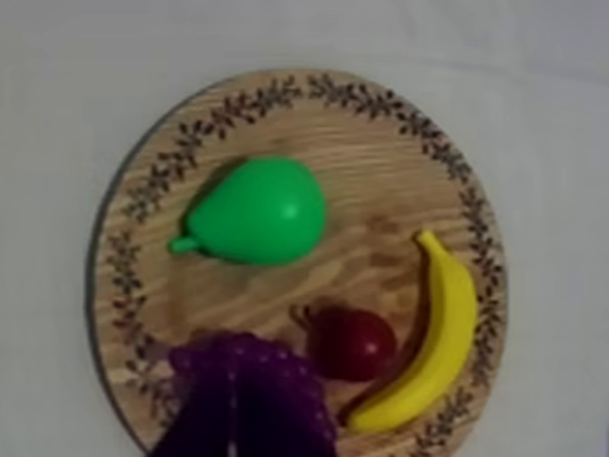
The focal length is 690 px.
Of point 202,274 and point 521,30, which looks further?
point 521,30

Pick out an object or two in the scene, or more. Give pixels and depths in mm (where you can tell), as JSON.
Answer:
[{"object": "grapes", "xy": [256, 353]}, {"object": "pear", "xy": [258, 210], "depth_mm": 419}]

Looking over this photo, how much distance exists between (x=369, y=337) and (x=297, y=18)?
0.832 feet

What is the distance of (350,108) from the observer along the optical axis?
0.517 m

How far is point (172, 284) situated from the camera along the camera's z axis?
439 millimetres

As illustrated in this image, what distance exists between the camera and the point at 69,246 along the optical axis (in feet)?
1.378

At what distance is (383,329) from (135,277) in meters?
0.171

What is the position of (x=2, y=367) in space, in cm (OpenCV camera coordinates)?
(-18.6, 8.6, 38.8)

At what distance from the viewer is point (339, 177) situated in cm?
51.1

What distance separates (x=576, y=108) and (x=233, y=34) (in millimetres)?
368

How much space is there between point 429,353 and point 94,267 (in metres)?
0.246

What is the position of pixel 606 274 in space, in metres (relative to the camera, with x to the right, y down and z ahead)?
(0.301, 0.042, 0.630)

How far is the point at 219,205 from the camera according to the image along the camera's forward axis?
0.426 m

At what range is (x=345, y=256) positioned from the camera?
505 millimetres

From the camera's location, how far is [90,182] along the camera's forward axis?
1.419 ft

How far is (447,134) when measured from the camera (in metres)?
0.571

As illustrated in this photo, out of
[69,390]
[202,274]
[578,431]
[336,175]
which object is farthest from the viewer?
[578,431]

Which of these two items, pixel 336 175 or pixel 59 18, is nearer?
pixel 59 18
